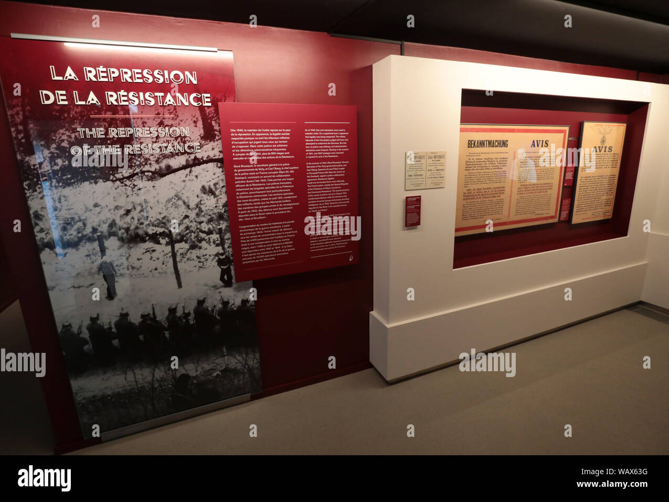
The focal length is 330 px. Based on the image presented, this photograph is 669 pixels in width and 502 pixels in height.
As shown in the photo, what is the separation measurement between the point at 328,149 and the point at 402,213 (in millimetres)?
721

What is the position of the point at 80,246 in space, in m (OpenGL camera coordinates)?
(-1.53, 0.03, -2.00)

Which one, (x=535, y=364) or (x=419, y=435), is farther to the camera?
(x=535, y=364)

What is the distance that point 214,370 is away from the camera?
2468 mm

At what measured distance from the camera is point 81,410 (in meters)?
2.20

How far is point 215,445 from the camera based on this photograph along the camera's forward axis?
88.2 inches

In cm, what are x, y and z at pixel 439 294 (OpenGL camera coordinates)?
(89, -37, -281)

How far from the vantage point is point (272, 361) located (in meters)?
2.65

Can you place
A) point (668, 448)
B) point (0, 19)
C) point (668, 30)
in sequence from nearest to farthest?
1. point (0, 19)
2. point (668, 448)
3. point (668, 30)

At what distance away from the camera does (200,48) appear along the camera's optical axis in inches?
78.6

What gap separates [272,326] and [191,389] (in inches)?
28.5

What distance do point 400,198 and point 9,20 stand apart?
2.42 m

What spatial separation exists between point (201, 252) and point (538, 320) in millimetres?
3261

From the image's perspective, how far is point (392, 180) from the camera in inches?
94.6

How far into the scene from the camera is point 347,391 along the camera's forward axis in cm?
273

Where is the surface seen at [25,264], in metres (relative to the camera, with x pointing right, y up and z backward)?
(-1.82, -0.08, -1.94)

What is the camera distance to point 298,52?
7.42 ft

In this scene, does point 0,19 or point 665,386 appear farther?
point 665,386

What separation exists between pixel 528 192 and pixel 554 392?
1812 mm

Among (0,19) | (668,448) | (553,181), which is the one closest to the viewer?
(0,19)

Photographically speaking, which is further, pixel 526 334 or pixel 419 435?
pixel 526 334

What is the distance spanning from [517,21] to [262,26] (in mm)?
1728

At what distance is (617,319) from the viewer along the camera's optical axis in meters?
3.84
